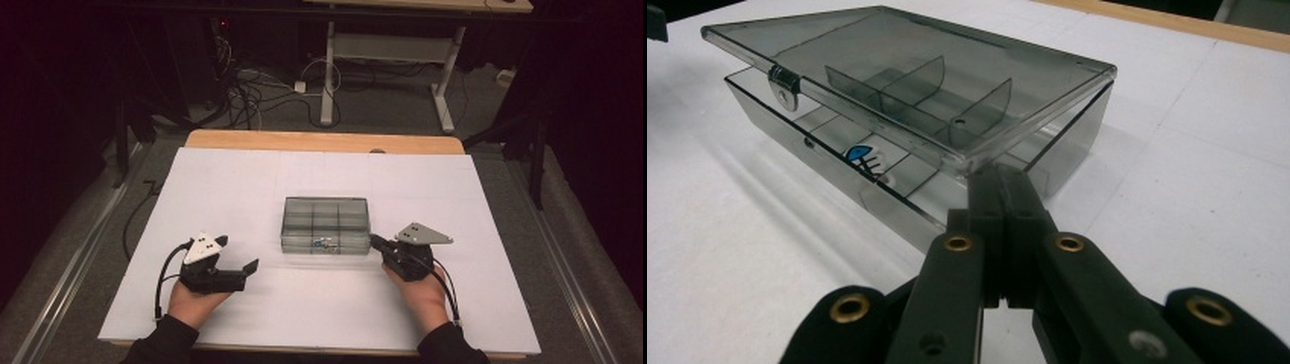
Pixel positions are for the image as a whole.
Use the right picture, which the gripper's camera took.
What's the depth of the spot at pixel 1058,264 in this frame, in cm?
about 6.3 centimetres
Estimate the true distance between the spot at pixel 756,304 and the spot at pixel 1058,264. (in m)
about 0.137 metres
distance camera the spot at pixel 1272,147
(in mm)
about 189 millimetres
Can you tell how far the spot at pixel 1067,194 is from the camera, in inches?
about 6.8 inches
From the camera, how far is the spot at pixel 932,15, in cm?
about 36.0 centimetres
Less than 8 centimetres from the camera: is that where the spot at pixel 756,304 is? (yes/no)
no
